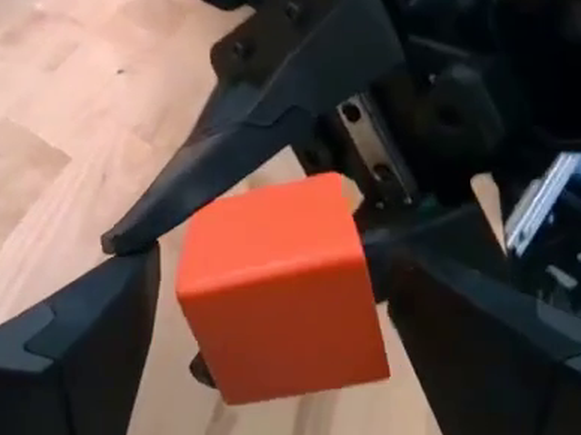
How far apart are the fingertips and the orange cube?
2.5 centimeters from the fingertips.

